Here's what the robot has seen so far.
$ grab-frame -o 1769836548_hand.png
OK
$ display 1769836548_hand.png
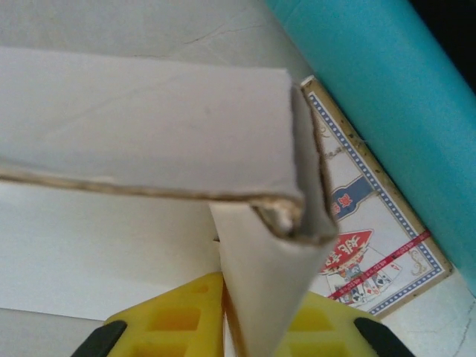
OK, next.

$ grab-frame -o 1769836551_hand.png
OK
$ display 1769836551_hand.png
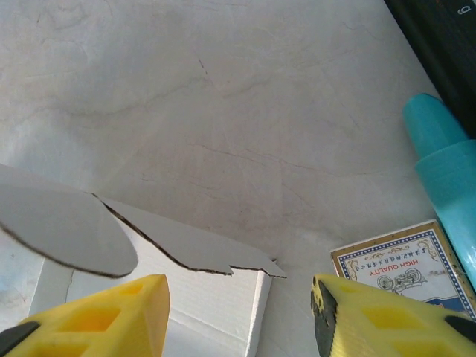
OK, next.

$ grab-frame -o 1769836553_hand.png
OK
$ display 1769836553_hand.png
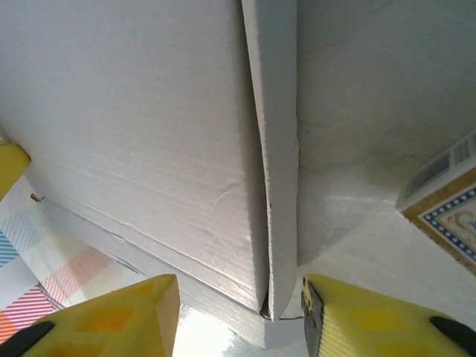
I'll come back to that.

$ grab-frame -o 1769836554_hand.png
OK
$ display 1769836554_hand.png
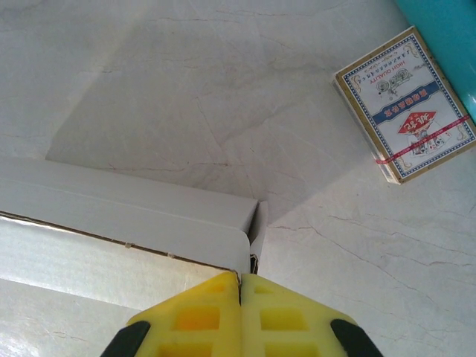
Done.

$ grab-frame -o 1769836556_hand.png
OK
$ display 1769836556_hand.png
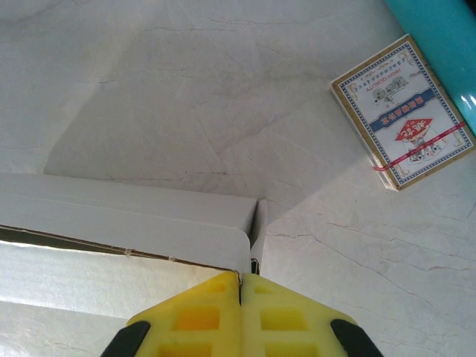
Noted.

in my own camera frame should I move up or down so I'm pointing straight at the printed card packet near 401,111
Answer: up
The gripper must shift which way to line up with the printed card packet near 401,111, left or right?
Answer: right
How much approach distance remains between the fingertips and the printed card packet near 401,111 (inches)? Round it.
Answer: 5
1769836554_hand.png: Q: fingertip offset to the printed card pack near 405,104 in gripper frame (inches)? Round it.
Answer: right: 4, up: 1, forward: 5
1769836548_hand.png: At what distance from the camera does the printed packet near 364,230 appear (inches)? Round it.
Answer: 4
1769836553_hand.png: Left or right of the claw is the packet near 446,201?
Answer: right
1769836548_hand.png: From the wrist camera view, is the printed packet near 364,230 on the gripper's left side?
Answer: No.
